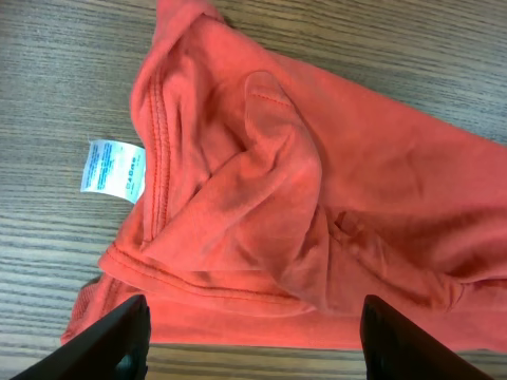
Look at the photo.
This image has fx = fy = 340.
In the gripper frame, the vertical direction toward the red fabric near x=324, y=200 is down.
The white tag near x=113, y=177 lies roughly 141 millimetres from the fingertips.
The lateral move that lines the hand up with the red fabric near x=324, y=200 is 43 millimetres to the right.
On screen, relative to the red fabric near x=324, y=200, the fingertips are lower.
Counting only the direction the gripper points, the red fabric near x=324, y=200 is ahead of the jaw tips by 122 millimetres.
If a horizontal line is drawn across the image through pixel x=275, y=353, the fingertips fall above it.
